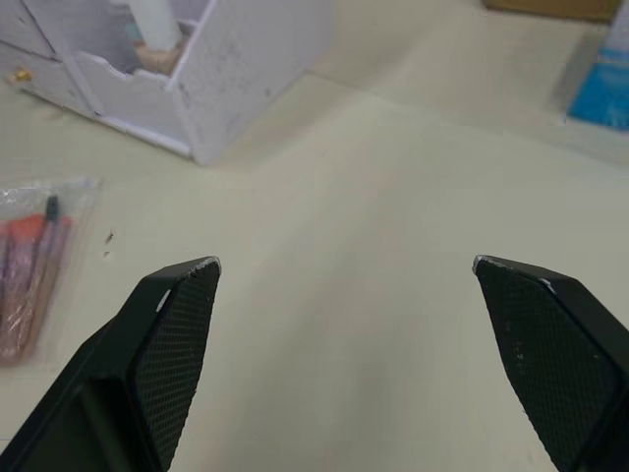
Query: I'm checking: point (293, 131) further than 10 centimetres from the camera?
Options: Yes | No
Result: Yes
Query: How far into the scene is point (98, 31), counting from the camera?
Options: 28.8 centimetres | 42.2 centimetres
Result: 28.8 centimetres
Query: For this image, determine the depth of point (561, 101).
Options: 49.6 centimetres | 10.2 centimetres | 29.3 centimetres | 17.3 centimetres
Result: 29.3 centimetres
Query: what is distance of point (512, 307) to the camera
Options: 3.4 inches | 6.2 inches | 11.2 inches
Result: 3.4 inches
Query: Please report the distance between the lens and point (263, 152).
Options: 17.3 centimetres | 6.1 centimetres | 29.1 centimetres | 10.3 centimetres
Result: 29.1 centimetres
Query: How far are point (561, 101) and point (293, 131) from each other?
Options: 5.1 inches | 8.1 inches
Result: 8.1 inches
